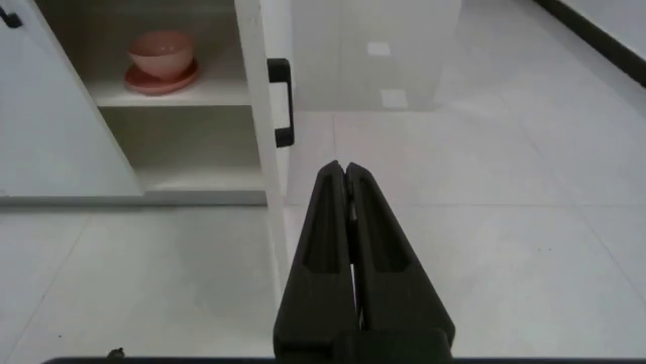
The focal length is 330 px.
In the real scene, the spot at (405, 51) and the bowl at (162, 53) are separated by 84 cm, point to point.
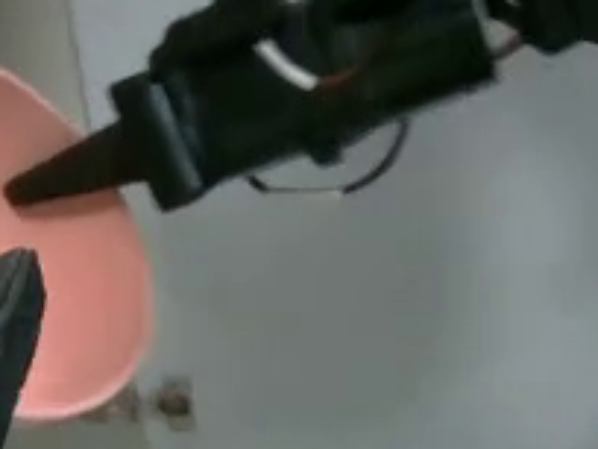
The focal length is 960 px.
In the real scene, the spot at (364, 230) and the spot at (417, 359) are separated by 13 cm, point to point.
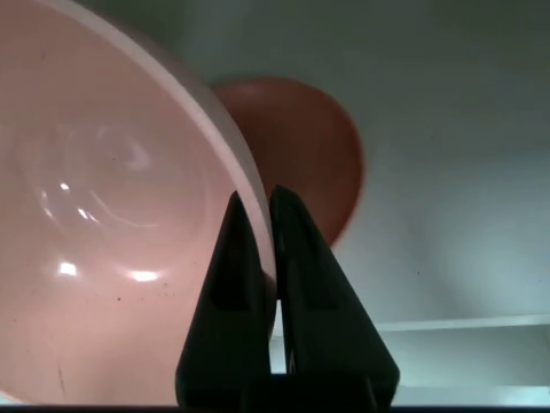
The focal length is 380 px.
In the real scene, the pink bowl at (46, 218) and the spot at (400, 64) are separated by 21 cm, point to point.
